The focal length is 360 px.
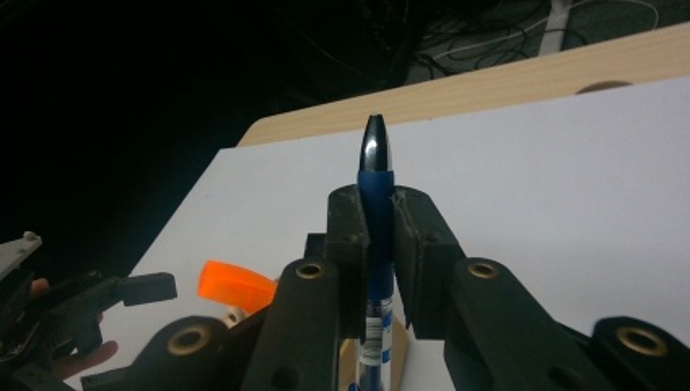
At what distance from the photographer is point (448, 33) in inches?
65.33

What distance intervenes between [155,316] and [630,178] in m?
0.468

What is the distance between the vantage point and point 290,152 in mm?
484

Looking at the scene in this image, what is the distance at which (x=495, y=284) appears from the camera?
0.212 feet

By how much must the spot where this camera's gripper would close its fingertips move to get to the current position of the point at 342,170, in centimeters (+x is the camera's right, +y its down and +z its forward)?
(-1.1, -3.4, 28.3)

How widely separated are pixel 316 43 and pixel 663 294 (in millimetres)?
1382

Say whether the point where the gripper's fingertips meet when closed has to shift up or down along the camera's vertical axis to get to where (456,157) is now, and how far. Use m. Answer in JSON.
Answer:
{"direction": "up", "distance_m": 0.040}

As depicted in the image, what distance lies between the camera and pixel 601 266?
20.4 centimetres

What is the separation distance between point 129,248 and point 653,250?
3.938ft

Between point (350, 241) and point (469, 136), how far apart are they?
0.923 ft

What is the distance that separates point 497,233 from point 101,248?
1106 mm

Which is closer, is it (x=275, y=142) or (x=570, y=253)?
(x=570, y=253)

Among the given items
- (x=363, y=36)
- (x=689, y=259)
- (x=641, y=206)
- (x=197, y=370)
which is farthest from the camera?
(x=363, y=36)

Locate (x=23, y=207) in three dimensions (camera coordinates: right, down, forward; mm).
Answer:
(-800, 32, 875)

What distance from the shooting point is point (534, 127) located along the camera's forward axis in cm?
29.1

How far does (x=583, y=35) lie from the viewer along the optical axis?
1210 millimetres

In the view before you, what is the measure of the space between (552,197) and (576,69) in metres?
0.170

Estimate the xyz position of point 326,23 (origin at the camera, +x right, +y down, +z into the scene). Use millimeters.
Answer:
(-70, -657, 1355)

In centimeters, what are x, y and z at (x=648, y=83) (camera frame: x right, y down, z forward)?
(22.5, -8.2, 26.0)

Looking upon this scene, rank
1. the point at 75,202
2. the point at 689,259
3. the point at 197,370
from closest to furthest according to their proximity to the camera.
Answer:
the point at 197,370 → the point at 689,259 → the point at 75,202

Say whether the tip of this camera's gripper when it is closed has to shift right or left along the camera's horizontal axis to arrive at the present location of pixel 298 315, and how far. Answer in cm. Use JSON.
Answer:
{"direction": "left", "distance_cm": 1.6}

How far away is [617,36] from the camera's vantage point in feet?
3.690

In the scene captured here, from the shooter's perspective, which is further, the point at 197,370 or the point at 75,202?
the point at 75,202

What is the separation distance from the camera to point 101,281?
281mm

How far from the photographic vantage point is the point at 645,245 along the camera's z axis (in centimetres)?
19.9

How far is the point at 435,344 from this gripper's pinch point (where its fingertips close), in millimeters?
153

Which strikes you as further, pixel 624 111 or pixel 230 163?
pixel 230 163
